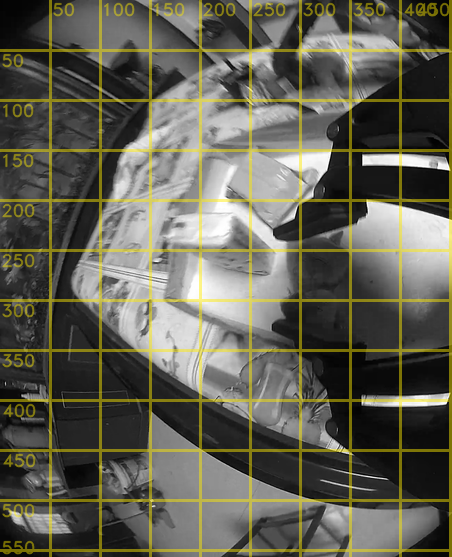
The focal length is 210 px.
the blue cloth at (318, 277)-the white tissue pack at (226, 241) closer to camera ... the white tissue pack
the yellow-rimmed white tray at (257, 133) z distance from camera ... 17cm
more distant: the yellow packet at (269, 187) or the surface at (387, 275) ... the yellow packet at (269, 187)
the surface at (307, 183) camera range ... 16cm
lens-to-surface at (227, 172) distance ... 23cm
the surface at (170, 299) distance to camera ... 20cm
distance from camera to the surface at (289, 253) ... 17cm
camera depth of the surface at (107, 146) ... 100cm
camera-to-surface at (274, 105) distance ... 23cm
